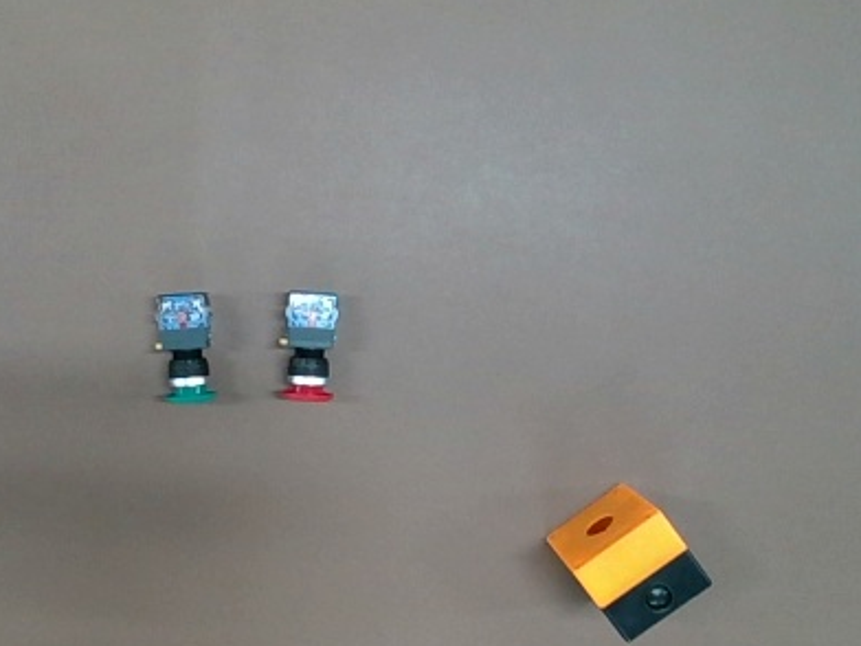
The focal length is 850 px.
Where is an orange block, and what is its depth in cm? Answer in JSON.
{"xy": [618, 539], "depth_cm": 57.1}
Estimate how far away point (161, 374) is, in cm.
63.1
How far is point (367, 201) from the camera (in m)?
0.610
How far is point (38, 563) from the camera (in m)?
0.655
